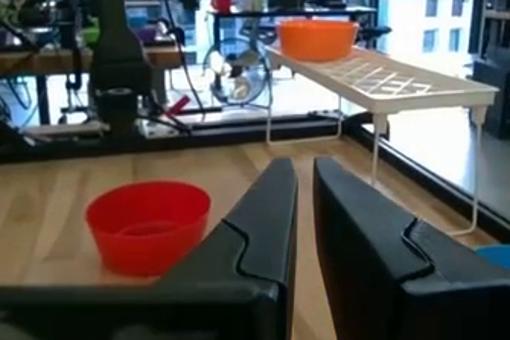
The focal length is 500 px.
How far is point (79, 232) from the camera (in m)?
0.516
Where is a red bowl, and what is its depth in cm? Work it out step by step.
Position in the image: (149, 215)
Edges: (90, 228), (204, 228)
Size in pixels = 204 − 90 = 114 px
Actual size ≈ 10.9 cm
Distance from the camera = focal length × actual size ÷ size in pixels = 500 × 10.9 ÷ 114 = 47.8 cm
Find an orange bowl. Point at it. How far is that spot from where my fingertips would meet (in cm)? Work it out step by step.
Where the fingertips would meet: at (315, 184), depth ≈ 10.9 cm
Orange bowl: at (315, 40), depth ≈ 65.2 cm
Ahead = object depth − fingertip depth = 65.2 − 10.9 = 54.3 cm
Right of the fingertips ≈ 5.3 cm
Down from the fingertips ≈ -9.7 cm
Total distance = √(ahead² + right² + down²) = √(54.3² + 5.3² + (-9.7)²) = 55.4 cm
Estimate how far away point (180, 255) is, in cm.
43.8
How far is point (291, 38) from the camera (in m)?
0.667
